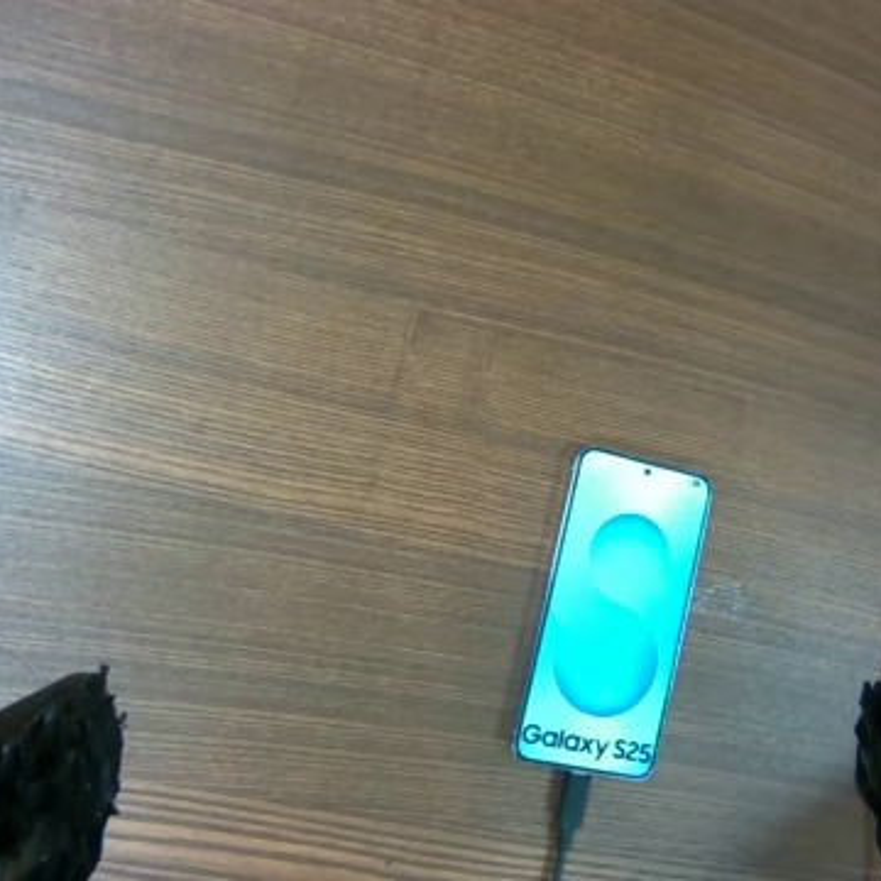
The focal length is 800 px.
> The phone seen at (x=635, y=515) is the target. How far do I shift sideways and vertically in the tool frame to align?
Right 6.2 cm, then down 12.4 cm.
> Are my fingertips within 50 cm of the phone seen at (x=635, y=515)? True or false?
True.
